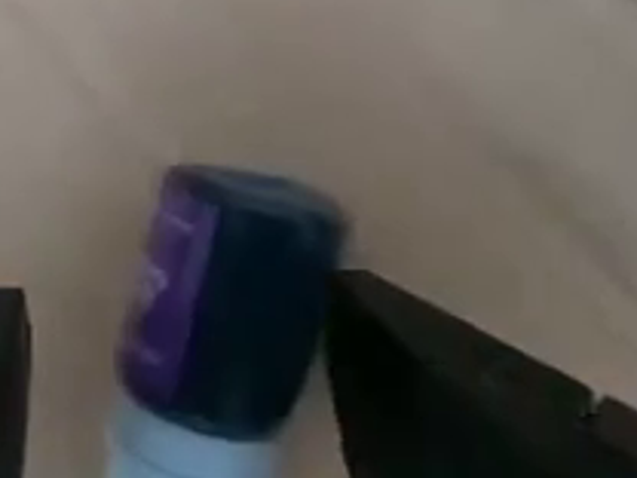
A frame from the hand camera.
* **depth of the surface at <620, 375>:** 10.8 cm
* **est. distance the surface at <53, 35> to the surface at <445, 280>:** 4.7 cm
* **the surface at <53, 35> distance from viewpoint:** 9.9 cm
* **the surface at <445, 280> range from camera:** 10.6 cm
* **the surface at <163, 170> observed depth:** 10.2 cm
* **the surface at <160, 317> to the surface at <163, 170> dist:** 1.7 cm
